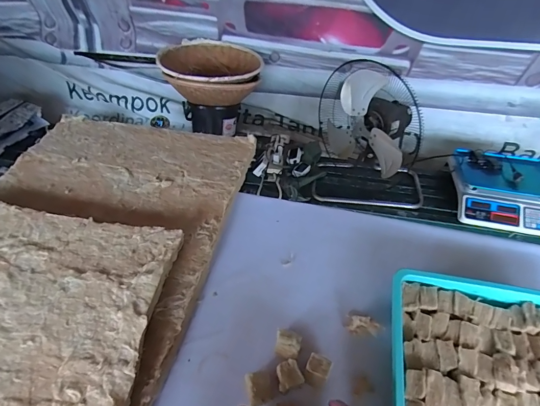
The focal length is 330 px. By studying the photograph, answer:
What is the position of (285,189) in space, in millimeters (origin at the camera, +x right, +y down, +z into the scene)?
(59, -53, 1291)

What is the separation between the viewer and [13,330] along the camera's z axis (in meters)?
0.514

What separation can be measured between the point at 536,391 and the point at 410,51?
1256 mm

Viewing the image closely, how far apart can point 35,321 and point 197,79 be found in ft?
3.194

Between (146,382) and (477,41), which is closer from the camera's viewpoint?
(146,382)

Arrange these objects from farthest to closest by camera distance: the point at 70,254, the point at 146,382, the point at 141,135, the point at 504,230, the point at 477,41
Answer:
the point at 477,41 → the point at 504,230 → the point at 141,135 → the point at 70,254 → the point at 146,382

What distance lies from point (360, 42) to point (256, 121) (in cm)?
57.9

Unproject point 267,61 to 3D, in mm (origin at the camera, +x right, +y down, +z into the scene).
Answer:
(-13, -657, 1518)

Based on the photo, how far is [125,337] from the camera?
0.488 m

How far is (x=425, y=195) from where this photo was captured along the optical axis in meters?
1.254

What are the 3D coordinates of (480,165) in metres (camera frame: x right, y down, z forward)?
(0.800, -0.141, 1.246)

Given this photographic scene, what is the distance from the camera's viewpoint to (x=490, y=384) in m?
0.455

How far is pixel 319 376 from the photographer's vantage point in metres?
0.473

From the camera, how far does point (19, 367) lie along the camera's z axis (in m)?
0.476

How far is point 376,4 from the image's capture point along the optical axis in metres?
1.241

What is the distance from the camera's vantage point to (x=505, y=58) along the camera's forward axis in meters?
1.248

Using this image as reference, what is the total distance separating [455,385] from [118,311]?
50.4 cm

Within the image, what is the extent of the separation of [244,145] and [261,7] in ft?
2.890

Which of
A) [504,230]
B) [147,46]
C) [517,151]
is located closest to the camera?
[504,230]

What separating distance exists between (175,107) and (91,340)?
1.415 m

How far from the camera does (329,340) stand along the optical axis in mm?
539

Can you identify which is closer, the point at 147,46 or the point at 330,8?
the point at 330,8
